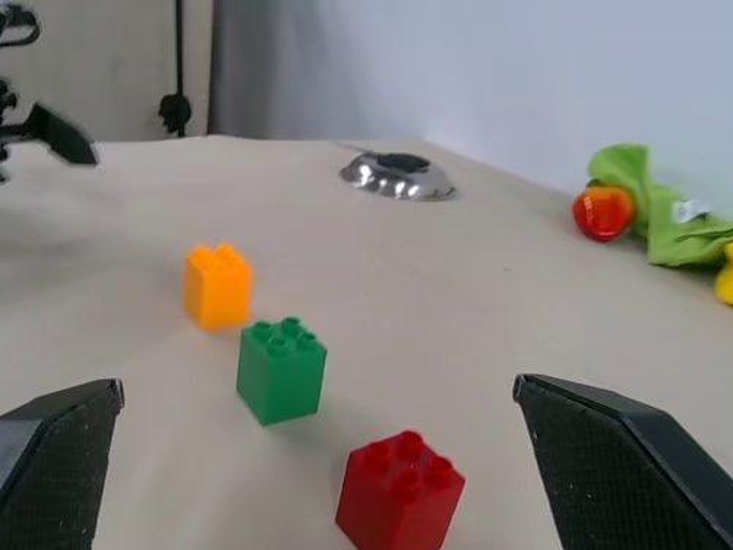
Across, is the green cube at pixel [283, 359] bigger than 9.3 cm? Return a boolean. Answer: false
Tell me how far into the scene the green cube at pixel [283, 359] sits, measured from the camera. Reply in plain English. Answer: The green cube at pixel [283, 359] is at a depth of 26.5 cm.
